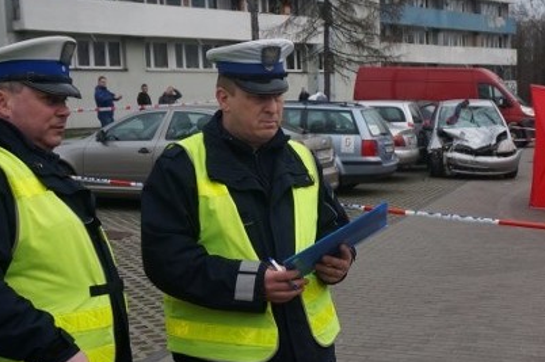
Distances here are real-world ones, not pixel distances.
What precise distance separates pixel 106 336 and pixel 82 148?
477 inches

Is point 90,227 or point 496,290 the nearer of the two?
point 90,227

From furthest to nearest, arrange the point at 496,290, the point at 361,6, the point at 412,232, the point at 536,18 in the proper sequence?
the point at 536,18 > the point at 361,6 > the point at 412,232 > the point at 496,290

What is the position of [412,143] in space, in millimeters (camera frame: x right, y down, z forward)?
(3159, -859, 19670)

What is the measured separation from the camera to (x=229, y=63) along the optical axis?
3.03 metres

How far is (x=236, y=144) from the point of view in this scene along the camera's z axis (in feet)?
9.91

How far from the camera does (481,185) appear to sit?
1827 cm

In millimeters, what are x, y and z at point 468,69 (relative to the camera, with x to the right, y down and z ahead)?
(6777, -3859, 30142)

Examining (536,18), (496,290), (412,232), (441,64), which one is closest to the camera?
(496,290)

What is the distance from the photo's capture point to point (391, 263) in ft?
32.9

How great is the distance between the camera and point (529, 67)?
57.6 meters

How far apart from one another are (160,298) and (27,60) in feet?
18.9

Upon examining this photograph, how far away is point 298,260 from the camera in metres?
2.82

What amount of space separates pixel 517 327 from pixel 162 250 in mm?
4920

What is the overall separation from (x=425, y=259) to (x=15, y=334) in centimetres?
824

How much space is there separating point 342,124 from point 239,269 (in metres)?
13.6

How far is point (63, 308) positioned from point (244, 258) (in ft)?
2.01

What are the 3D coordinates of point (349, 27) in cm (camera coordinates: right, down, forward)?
(297, -589, 3409)

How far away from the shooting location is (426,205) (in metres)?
15.0

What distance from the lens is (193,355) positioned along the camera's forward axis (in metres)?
2.97

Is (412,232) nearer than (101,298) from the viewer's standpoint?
No

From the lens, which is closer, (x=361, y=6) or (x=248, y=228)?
(x=248, y=228)

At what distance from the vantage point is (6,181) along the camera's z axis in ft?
8.31
